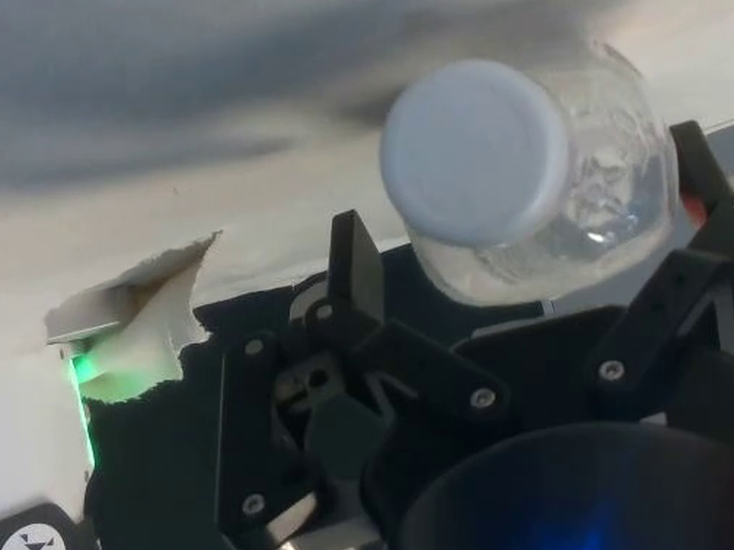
Do you think point column 513, row 166 or point column 172, row 370 is closer to the camera? -> point column 513, row 166
Taking point column 251, row 208 as the closer one, how much farther is point column 192, row 341? -> ~123 mm
Straight-line distance, point column 192, row 341 to point column 481, row 149? -> ~349 mm
